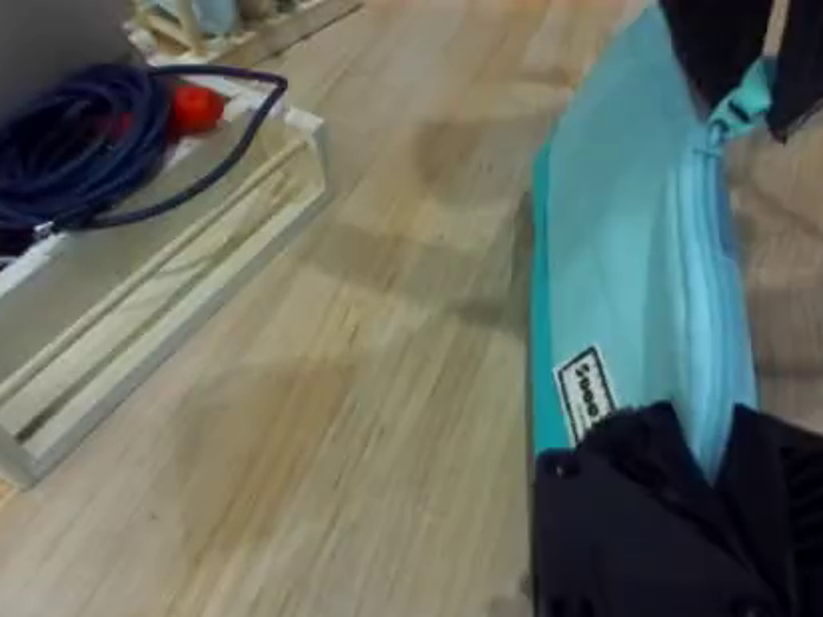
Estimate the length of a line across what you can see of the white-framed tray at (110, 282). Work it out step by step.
True size ~ 5.5 cm
Edges: (81, 232), (170, 354)
Size in the image = sqrt((170 - 81)**2 + (354 - 232)**2) = 151 px
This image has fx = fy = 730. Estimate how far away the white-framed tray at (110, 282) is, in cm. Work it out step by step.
Depth = focal length * true size / size in the image = 730 * 5.5 / 151 = 26.6 cm
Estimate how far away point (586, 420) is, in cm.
21.9
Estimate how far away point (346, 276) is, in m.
0.321
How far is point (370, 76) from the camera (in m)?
0.410
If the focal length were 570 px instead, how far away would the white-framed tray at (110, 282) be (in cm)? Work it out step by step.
Depth = focal length * true size / size in the image = 570 * 5.5 / 151 = 20.8 cm
